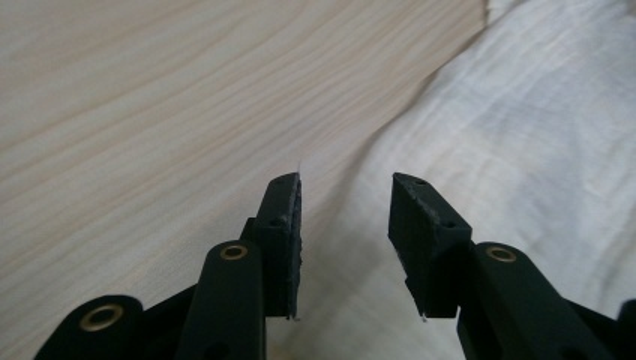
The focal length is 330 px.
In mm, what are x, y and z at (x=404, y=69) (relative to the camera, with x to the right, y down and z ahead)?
(49, -63, 185)

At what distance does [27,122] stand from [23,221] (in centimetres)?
5.0

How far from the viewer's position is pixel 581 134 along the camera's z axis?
0.175 metres

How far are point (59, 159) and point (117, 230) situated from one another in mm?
46

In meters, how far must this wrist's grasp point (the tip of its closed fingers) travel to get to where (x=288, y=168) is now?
0.046

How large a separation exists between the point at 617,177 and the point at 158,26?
0.259 metres

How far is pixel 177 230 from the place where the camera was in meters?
0.135

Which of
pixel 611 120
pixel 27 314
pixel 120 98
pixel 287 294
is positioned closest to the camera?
pixel 287 294

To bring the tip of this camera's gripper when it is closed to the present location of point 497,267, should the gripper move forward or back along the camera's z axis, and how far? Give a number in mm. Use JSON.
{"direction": "back", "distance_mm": 49}

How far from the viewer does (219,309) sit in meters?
0.053

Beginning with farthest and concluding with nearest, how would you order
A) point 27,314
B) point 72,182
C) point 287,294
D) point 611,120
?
point 611,120 > point 72,182 > point 27,314 > point 287,294

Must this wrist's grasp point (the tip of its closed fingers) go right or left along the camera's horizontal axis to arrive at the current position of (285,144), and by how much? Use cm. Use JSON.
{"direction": "left", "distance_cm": 2.5}

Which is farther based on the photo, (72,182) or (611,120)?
(611,120)

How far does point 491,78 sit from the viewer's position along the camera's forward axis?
0.187 metres

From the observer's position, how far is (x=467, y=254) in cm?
7.3

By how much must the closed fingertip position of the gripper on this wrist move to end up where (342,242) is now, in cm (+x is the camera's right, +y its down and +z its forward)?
(0.1, 1.9, 2.5)

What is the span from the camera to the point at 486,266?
0.065m

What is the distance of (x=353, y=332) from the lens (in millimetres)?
124

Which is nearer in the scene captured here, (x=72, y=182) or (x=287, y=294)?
(x=287, y=294)

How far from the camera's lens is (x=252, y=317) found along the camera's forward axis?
0.052 m

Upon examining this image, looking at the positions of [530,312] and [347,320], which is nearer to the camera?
[530,312]

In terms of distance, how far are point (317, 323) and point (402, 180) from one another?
6.6 cm

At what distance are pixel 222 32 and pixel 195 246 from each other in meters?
0.124

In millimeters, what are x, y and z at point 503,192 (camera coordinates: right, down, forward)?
(89, 6, 155)

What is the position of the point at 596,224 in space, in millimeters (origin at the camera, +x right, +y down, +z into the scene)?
(131, 21, 152)

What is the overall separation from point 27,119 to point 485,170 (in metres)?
0.219

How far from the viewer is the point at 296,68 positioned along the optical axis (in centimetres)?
17.8
